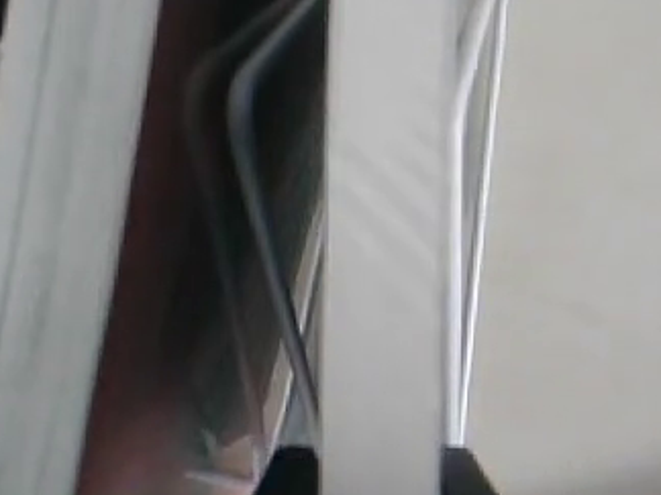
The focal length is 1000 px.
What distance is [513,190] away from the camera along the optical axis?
0.312m

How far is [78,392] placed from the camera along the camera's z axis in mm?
105

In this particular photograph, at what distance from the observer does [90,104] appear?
107 mm

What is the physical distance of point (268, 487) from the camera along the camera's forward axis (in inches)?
4.09

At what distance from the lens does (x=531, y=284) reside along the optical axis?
309 millimetres

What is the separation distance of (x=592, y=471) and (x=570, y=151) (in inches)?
3.88

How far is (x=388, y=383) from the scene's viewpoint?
0.303 ft

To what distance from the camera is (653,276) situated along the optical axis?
303 mm

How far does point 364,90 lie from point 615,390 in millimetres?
231

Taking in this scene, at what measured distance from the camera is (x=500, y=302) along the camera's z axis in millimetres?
310

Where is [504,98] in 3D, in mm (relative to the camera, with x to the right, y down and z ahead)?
(55, -47, 314)

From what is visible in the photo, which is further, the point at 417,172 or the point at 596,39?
the point at 596,39

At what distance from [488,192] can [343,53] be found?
0.729 ft

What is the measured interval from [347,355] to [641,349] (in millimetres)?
230

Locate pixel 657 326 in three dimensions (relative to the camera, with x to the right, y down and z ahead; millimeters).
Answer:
(100, 24, 302)

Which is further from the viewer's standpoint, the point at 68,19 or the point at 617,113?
the point at 617,113

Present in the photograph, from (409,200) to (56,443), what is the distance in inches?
1.73

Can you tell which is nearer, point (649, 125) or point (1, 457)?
point (1, 457)

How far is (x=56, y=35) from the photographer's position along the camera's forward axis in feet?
0.352

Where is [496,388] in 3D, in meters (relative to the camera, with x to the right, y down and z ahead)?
(0.052, 0.044, 0.309)
